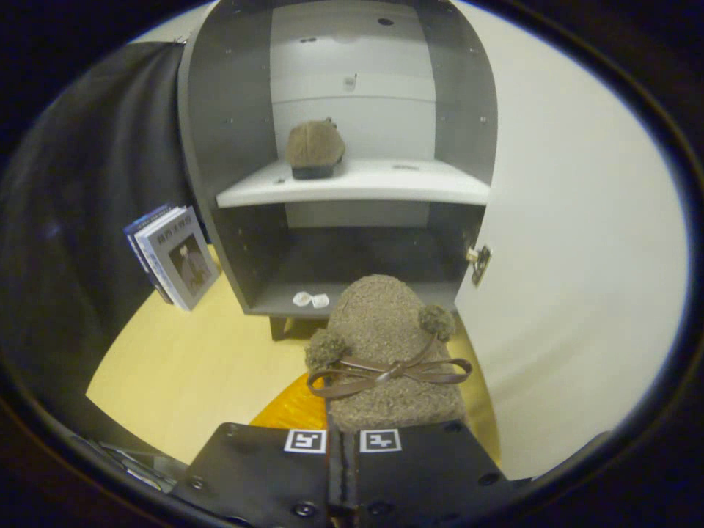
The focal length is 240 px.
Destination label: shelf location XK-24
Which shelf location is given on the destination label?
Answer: XK-24
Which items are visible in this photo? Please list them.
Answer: A cabinet with an open door, a brown cap, a fuzzy brown item with a bow, some books, a dark curtain and a black gripper are visible.
Is the spot at (231, 410) at a shallower depth than the spot at (521, 194)? Yes or no?
Answer: no
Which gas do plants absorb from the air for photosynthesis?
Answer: Carbon dioxide
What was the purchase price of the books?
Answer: The photo cannot show that.
What's the distance from my viewpoint to the point at (191, 374)? A rough figure will do. Write numbers in words.
Answer: thirty-five centimetres
How much larger is the depth of the spot at (460, 207) than that of the spot at (495, 127)? A rough figure will do. Write numbers in words.
Answer: fourteen centimetres
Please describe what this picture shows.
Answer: A wide-angle view shows a black gripper at a fuzzy brown item tied with a bow, in front of an open grey cabinet on a pale yellow surface.
